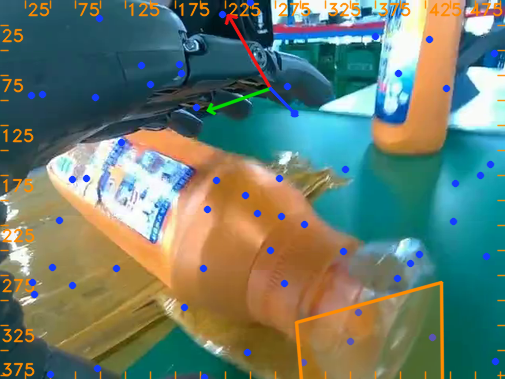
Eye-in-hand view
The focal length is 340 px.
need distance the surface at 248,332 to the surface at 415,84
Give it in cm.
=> ~34.2 cm
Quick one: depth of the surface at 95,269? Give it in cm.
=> I'd say 25.1 cm.
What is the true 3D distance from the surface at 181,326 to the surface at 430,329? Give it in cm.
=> roughly 13.4 cm
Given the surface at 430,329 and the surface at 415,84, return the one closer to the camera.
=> Looks like the surface at 430,329.
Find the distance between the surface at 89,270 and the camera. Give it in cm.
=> 25.0 cm from the camera.
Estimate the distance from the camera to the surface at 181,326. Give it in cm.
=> Maybe 19.7 cm.
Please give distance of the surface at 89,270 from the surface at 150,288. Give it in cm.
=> That's roughly 5.7 cm.
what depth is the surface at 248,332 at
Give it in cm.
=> Close to 18.3 cm.
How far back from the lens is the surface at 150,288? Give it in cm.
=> Somewhere near 22.9 cm.
